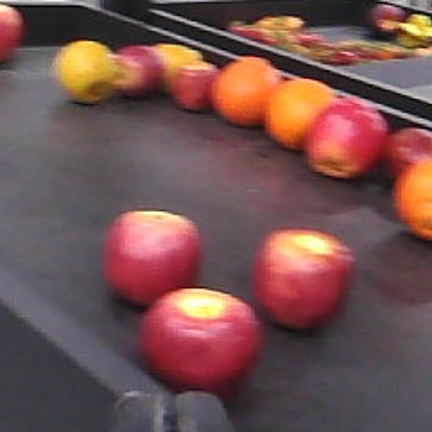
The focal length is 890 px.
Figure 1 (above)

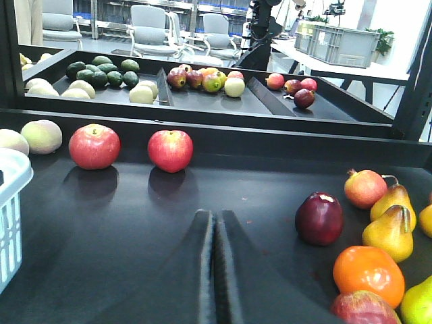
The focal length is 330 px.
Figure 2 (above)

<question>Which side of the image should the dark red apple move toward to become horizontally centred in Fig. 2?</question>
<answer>left</answer>
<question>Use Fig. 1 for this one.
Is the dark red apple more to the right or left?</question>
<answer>right</answer>
